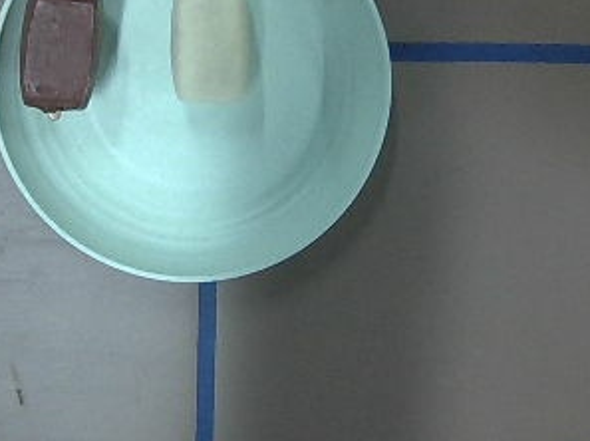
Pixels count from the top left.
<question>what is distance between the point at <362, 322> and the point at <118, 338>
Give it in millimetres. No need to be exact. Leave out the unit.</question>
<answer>134</answer>
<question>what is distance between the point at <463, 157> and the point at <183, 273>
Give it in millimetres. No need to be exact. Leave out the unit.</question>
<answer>159</answer>
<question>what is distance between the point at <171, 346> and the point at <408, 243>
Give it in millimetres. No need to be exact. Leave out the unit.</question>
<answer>140</answer>
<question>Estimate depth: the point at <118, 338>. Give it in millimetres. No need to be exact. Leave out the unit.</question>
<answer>504</answer>
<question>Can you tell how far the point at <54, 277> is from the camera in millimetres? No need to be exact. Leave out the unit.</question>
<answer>492</answer>
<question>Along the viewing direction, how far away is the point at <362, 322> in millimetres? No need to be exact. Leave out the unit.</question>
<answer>513</answer>
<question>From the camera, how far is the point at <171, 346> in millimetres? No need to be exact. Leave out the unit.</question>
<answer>508</answer>
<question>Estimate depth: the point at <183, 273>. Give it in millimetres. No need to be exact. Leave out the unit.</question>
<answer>477</answer>
